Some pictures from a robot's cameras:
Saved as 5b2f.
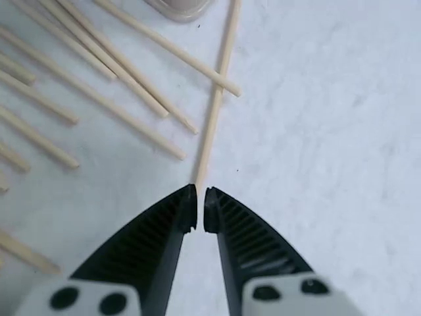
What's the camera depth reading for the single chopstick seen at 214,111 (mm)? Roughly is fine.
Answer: 191 mm
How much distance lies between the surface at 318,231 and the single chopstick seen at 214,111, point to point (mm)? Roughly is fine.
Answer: 102 mm
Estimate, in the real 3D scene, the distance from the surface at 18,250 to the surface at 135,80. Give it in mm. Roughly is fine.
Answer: 116 mm
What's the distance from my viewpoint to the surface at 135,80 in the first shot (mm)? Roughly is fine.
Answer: 187 mm
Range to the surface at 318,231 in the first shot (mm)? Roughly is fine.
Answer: 191 mm
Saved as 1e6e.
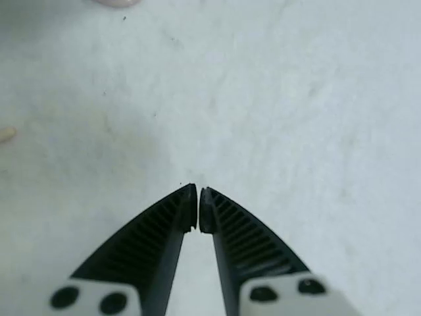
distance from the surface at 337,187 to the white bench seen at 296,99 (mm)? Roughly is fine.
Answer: 64 mm
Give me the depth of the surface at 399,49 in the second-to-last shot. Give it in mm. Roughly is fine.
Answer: 227 mm
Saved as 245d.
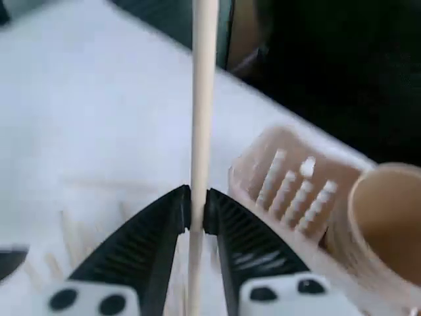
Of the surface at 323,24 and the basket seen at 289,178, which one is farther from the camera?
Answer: the surface at 323,24
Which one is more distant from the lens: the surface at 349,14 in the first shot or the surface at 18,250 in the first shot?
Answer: the surface at 349,14 in the first shot
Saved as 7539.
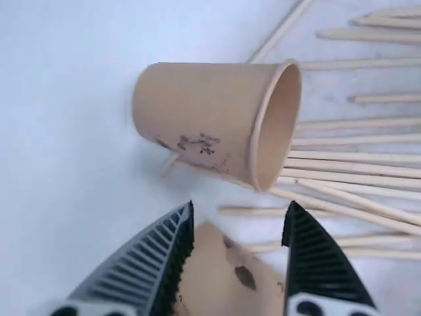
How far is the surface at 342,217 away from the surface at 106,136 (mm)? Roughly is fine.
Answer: 190 mm
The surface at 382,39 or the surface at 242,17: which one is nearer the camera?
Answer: the surface at 382,39
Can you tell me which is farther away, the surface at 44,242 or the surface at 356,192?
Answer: the surface at 44,242
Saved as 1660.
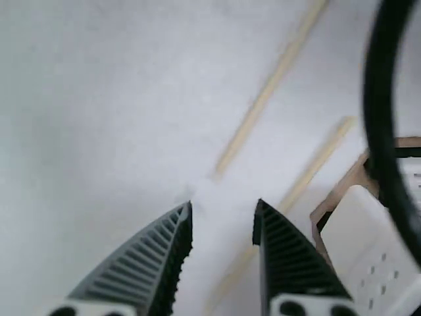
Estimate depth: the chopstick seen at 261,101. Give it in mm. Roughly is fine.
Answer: 191 mm
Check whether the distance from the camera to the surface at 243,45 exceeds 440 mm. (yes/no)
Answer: no
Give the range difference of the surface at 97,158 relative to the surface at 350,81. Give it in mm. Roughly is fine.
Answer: 36 mm
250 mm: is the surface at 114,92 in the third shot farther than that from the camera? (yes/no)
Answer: yes
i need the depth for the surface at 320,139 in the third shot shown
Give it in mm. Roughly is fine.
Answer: 456 mm
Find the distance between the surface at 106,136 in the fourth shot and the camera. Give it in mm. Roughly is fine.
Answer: 249 mm
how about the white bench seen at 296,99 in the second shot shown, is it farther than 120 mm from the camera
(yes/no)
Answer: yes
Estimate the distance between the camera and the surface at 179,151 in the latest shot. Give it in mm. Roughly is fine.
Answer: 210 mm
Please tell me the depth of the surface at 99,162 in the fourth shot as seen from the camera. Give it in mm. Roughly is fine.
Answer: 250 mm
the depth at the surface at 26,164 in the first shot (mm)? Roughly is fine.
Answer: 168 mm
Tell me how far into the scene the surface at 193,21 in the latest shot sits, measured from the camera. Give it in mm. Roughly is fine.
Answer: 177 mm
